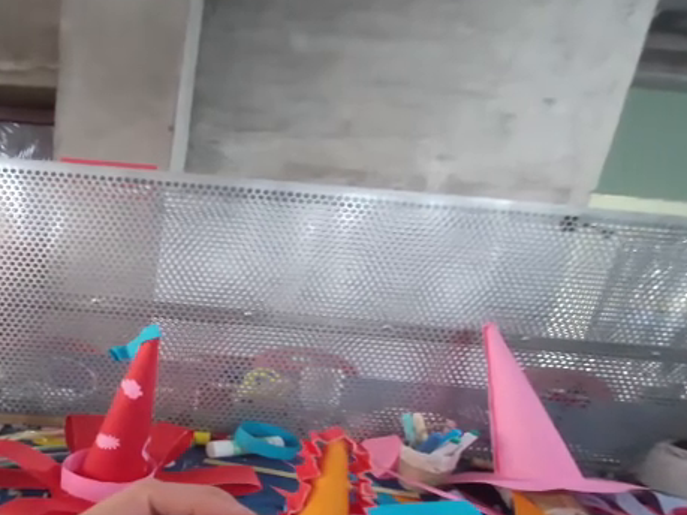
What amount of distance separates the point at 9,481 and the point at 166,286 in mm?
432

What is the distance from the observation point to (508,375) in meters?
0.664

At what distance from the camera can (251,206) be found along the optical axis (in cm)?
71.7

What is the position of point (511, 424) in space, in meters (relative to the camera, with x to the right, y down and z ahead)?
(0.210, 0.278, 0.624)

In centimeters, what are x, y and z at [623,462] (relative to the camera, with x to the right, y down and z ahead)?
(43.5, 43.0, 80.9)

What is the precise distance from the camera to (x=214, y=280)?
2.374 feet

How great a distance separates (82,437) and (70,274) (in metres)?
0.342

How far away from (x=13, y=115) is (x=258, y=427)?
230.8cm

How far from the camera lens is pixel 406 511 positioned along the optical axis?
476 mm

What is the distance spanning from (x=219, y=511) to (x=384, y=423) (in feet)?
2.162

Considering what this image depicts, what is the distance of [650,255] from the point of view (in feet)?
2.679

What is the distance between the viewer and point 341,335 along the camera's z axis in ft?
2.499

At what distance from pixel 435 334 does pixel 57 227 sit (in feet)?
1.983

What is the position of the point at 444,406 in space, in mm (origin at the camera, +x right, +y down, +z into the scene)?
(162, 313, 772)

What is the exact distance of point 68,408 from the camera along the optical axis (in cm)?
64.1

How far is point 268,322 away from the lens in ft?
2.413

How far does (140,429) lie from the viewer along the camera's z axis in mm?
427
